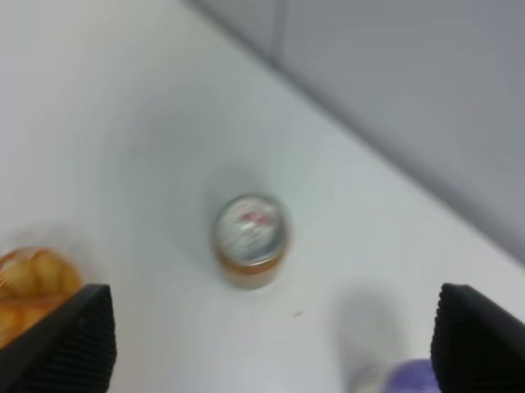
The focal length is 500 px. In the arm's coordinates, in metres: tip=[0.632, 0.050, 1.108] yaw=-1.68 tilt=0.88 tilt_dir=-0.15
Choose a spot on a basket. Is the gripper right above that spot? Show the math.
Basket: pixel (29, 286)
Going straight down, the gripper lands: below the picture
Gap right in the picture ≈ -0.181 m
Gap up in the picture ≈ 0.111 m
Picture right, in the arm's axes = (cos(yaw), sin(yaw)) = (cos(-1.68), sin(-1.68)) = (-0.109, -0.994)
Picture up, in the arm's axes = (-sin(yaw), cos(yaw)) = (0.994, -0.109)
Move = gap right * picture right + gap up * picture up = -0.181 * (-0.109, -0.994) + 0.111 * (0.994, -0.109) = (0.130, 0.168) m
Target = tip + move = (0.632, 0.050) + (0.130, 0.168) = (0.762, 0.218) m
Length of the move = sqrt(0.130^2 + 0.168^2) = 0.212 m
Lined up (within 0.02 m)? 0.212 >= 0.02, so no
